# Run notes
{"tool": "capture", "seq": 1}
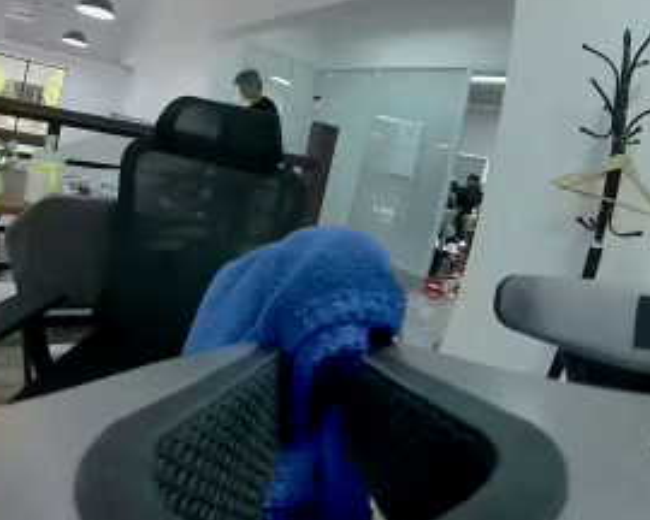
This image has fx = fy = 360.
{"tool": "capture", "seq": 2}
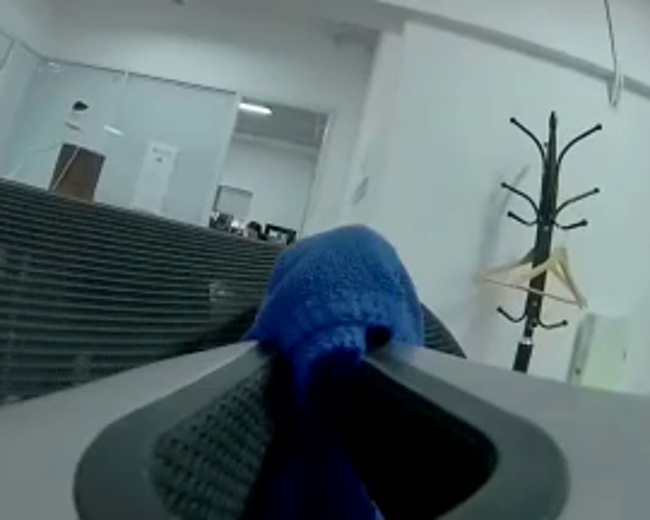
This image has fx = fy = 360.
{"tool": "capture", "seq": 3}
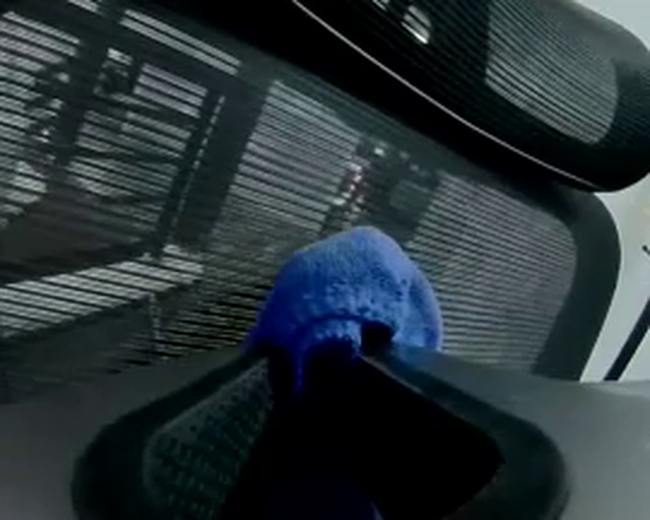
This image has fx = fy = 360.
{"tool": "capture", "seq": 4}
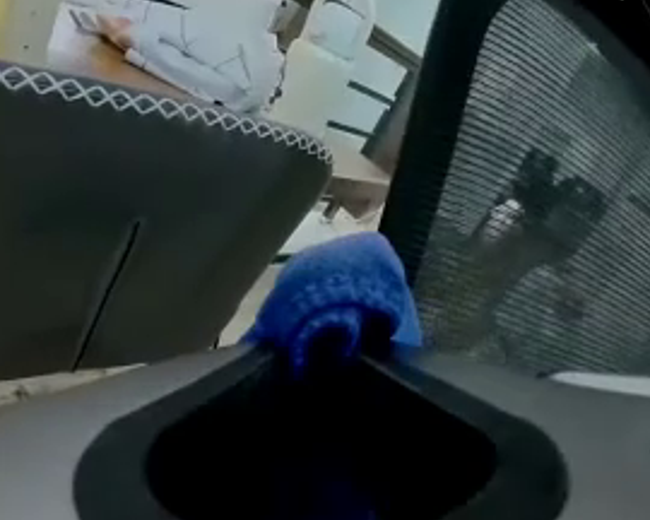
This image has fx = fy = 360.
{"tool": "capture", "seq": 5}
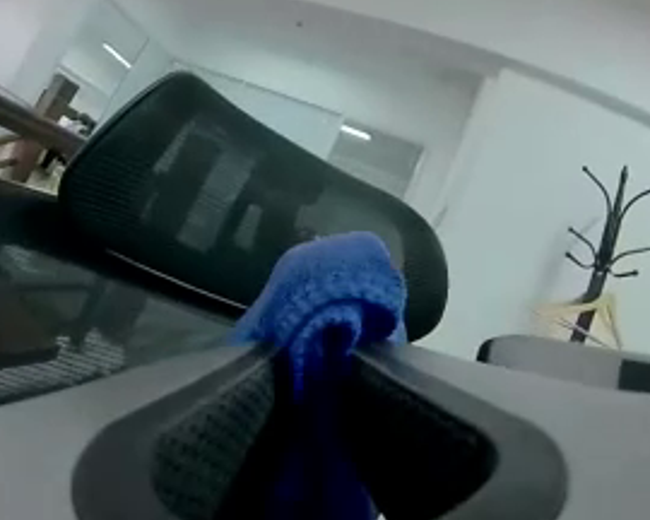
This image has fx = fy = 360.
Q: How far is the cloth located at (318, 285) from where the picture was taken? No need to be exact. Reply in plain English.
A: Seen from the camera, the cloth located at (318, 285) lies at a depth of 0.1 m.
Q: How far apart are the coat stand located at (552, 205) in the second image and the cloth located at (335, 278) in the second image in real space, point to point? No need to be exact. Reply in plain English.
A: Between the coat stand located at (552, 205) in the second image and the cloth located at (335, 278) in the second image, the distance is 1.2 m.
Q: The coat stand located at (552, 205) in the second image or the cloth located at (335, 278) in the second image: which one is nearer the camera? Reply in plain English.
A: Depth-wise, of the coat stand located at (552, 205) in the second image and the cloth located at (335, 278) in the second image, the nearer is the cloth.
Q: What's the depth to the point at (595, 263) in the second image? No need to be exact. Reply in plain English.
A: Relative to the camera, the point at (595, 263) in the second image sits at a depth of 1.3 m.
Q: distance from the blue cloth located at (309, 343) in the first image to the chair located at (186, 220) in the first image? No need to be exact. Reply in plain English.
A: The direct distance between the blue cloth located at (309, 343) in the first image and the chair located at (186, 220) in the first image works out to 0.9 m.
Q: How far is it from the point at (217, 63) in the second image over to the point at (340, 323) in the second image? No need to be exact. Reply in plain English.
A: The Euclidean distance from the point at (217, 63) in the second image to the point at (340, 323) in the second image measures 3.5 m.
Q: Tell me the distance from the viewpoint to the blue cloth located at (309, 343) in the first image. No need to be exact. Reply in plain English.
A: Judging by eye, the blue cloth located at (309, 343) in the first image is 0.1 m from the camera.
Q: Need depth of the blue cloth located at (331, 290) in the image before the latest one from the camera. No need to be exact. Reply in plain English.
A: Judging by eye, the blue cloth located at (331, 290) in the image before the latest one is 0.1 m from the camera.
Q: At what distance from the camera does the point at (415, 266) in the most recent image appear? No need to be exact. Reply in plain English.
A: The photo places the point at (415, 266) in the most recent image at a depth of 0.4 m.
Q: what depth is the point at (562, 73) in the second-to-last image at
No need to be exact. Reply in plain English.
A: Looking through the camera, the point at (562, 73) in the second-to-last image is about 0.2 m away.
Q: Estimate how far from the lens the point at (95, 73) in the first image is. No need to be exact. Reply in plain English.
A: From where the picture was taken, the point at (95, 73) in the first image is about 4.6 m away.
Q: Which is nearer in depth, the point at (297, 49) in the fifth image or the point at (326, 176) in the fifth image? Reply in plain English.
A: In the depth comparison of the point at (297, 49) in the fifth image and the point at (326, 176) in the fifth image, the closer one is the point at (326, 176) in the fifth image.
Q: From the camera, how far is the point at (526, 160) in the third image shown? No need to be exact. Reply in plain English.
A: The z-distance from the camera to the point at (526, 160) in the third image shown is 0.2 m.
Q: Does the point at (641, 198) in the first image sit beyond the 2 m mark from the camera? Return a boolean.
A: False
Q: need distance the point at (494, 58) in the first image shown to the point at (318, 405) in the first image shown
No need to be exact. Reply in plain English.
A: The point at (494, 58) in the first image shown and the point at (318, 405) in the first image shown are 4.0 m apart.
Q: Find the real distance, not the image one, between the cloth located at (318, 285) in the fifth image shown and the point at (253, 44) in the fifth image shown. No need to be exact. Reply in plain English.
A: The 3D distance between the cloth located at (318, 285) in the fifth image shown and the point at (253, 44) in the fifth image shown comes to 4.0 m.
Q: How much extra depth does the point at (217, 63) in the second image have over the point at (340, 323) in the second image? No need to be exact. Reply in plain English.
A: Relative to the camera, the point at (217, 63) in the second image is deeper than the point at (340, 323) in the second image by 2.8 m.
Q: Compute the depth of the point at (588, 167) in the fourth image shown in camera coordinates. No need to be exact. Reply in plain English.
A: Looking through the camera, the point at (588, 167) in the fourth image shown is about 0.2 m away.
